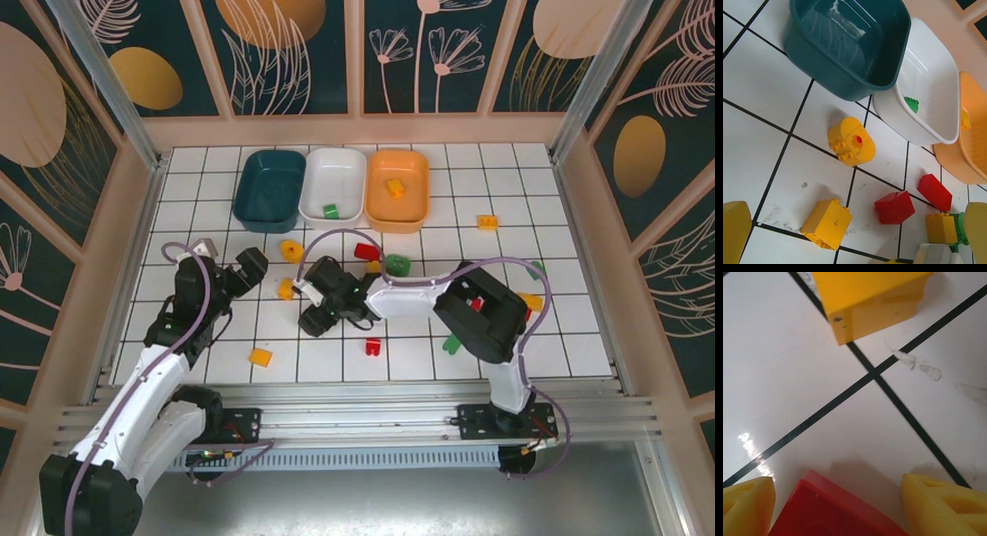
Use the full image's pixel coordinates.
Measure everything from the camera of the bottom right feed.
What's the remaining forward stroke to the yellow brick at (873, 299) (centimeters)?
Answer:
2.0 cm
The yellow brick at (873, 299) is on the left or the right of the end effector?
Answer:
Right
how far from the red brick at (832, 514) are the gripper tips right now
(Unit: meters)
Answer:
0.013 m
